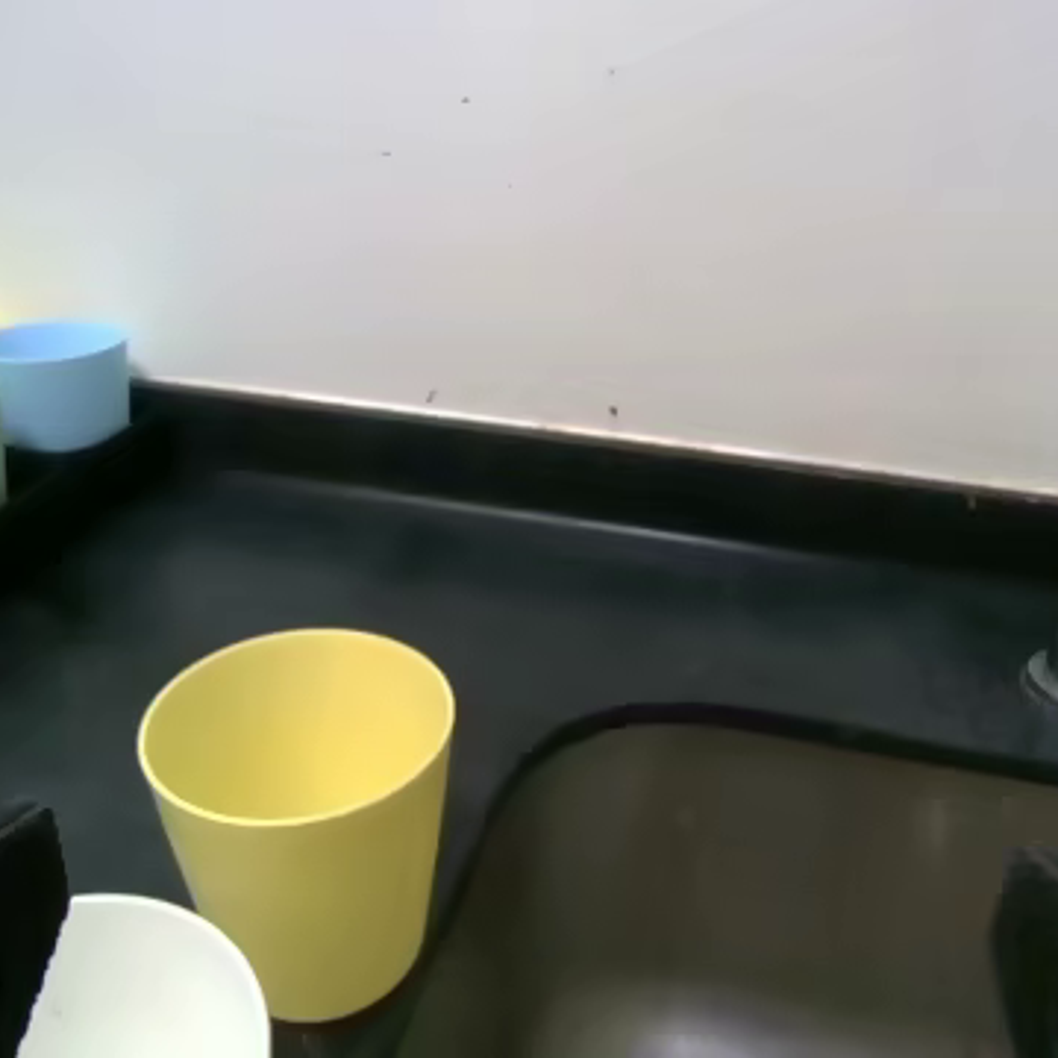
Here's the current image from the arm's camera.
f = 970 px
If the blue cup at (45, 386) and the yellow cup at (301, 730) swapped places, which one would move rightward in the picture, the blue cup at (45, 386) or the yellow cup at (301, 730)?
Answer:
the blue cup
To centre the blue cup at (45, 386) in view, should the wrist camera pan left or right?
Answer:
left
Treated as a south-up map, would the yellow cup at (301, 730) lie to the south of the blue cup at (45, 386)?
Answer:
no
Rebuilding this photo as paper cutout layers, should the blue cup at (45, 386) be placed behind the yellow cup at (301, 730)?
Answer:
yes
